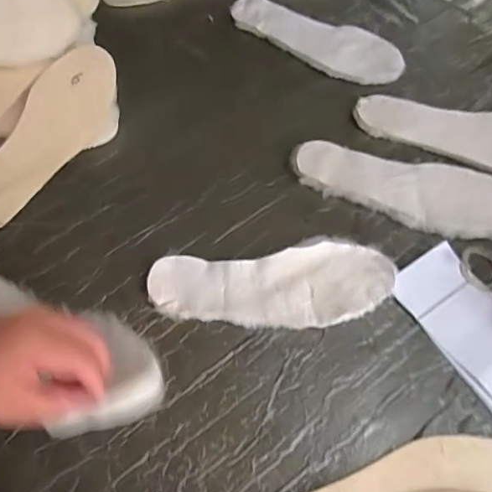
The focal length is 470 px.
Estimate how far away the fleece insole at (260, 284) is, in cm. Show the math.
Endpoints: (149, 300), (397, 272)
Real span ~ 28.2 cm
Apparent span = sqrt((397 - 149)**2 + (300 - 272)**2) = 250 px
Distance from the camera = focal length * real span / apparent span = 470 * 28.2 / 250 = 53.0 cm
